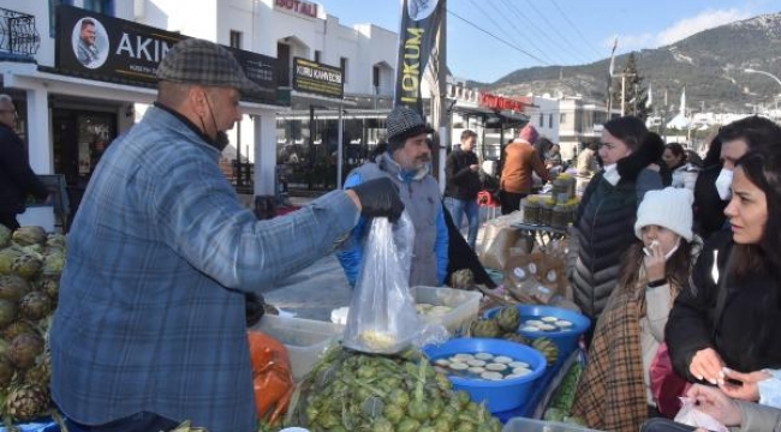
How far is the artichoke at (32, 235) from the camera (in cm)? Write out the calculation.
Edge pixels: (12, 236), (47, 233)
True size ≈ 18.4 cm
Size in the image = √((47 - 12)² + (236 - 233)²) = 35 px
Focal length ≈ 620 px
Depth = focal length × true size / size in the image = 620 × 18.4 / 35 = 325.9 cm
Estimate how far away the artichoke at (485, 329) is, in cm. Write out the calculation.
Edge pixels: (470, 328), (500, 330)
True size ≈ 14.3 cm
Size in the image = √((500 - 470)² + (330 - 328)²) = 30 px
Depth = focal length × true size / size in the image = 620 × 14.3 / 30 = 295.5 cm
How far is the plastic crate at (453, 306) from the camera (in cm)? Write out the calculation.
Edge pixels: (412, 295), (482, 295)
True size ≈ 37.0 cm
Size in the image = 482 - 412 = 70 px
Depth = focal length × true size / size in the image = 620 × 37.0 / 70 = 327.7 cm
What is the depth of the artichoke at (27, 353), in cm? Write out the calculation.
Edge pixels: (7, 350), (43, 350)
True size ≈ 14.6 cm
Size in the image = 43 - 7 = 36 px
Depth = focal length × true size / size in the image = 620 × 14.6 / 36 = 251.4 cm
